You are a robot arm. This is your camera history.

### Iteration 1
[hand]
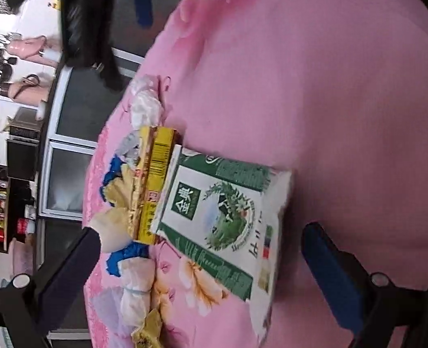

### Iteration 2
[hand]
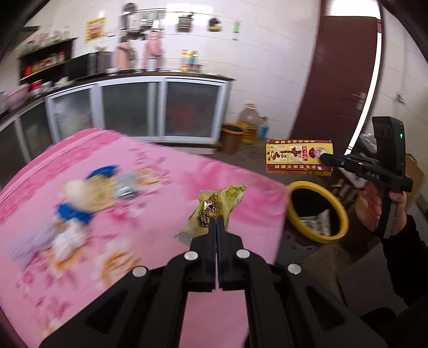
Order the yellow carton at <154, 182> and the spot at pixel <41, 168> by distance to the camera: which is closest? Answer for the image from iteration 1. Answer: Closer: the yellow carton at <154, 182>
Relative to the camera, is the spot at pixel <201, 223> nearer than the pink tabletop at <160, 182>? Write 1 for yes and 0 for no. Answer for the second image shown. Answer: 1
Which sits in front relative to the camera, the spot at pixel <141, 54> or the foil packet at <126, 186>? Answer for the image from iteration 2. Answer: The foil packet at <126, 186> is the nearer one.
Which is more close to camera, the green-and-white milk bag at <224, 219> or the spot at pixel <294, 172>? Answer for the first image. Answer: Closer: the spot at pixel <294, 172>
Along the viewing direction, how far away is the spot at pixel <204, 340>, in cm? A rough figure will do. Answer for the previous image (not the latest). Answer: Looks like 19 cm.
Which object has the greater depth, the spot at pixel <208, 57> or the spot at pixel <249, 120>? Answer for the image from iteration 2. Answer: The farther one is the spot at pixel <249, 120>.
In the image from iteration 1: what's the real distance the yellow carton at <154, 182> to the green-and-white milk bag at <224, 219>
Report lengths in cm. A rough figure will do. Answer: approx 10 cm
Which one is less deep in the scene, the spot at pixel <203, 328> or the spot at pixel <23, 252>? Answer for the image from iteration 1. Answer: It looks like the spot at pixel <203, 328> is nearer.
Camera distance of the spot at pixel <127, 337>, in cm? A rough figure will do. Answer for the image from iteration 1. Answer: It's 28 cm away.
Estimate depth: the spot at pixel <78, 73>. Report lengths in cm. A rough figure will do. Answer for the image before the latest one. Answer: 108 cm from the camera.
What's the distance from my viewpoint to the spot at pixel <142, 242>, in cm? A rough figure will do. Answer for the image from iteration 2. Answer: Around 25 cm.
